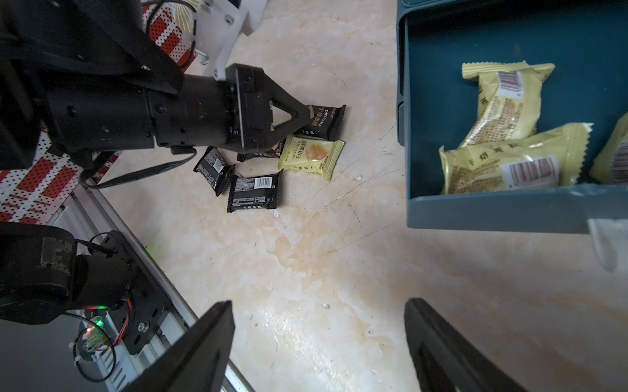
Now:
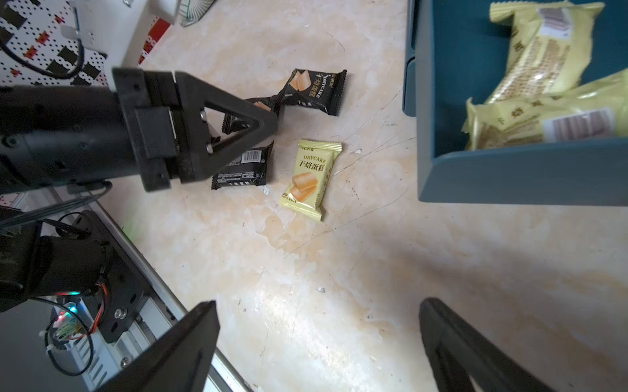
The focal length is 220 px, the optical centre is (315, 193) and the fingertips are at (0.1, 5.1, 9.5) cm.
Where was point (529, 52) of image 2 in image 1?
[491, 108]
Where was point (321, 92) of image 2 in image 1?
[322, 122]
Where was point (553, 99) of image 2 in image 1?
[510, 147]
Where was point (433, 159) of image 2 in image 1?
[408, 201]
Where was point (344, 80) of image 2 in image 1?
[343, 114]
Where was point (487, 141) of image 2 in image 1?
[459, 180]
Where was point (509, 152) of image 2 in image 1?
[471, 196]
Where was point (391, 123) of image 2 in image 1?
[388, 153]
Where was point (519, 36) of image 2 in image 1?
[484, 93]
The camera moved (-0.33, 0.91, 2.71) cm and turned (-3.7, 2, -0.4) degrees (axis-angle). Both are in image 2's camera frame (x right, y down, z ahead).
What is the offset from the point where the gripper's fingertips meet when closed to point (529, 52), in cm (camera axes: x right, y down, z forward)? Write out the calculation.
Same point in image 1: (491, 108)
Lens distortion: small
With the camera's turn undone = (491, 108) rotated by (3.7, -2, 0.4) degrees = (484, 95)
Parallax in x = 484 - 529 = -45 px
Pixels from centre = 484 - 315 = 169 px
Depth = (focal length * move right - pixels from centre * move ahead) / parallax = (220 * (-0.33) - 169 * 2.71) / (-45) = (-72.6 - 457.99) / (-45) = -530.59 / (-45) = 11.8 cm
Right of the camera: about 11.5 cm
Down from the camera: about -7.1 cm
Offset = (right, down, depth) - fingertips = (11.5, -7.1, 11.8) - (0.1, 5.1, 9.5) = (11.4, -12.2, 2.3) cm
Is that point where the fingertips would close? no
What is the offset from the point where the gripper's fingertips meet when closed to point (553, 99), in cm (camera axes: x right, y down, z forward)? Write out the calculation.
Same point in image 1: (510, 147)
Lens distortion: small
With the camera's turn undone = (510, 147) rotated by (3.7, -2, 0.4) degrees = (500, 135)
Parallax in x = 500 - 553 = -53 px
Pixels from centre = 500 - 315 = 185 px
Depth = (focal length * move right - pixels from centre * move ahead) / parallax = (220 * (-0.33) - 185 * 2.71) / (-53) = (-72.6 - 501.35) / (-53) = -573.95 / (-53) = 10.8 cm
Right of the camera: about 11.7 cm
Down from the camera: about -4.3 cm
Offset = (right, down, depth) - fingertips = (11.7, -4.3, 10.8) - (0.1, 5.1, 9.5) = (11.6, -9.4, 1.3) cm
Is that point where the fingertips would close? no
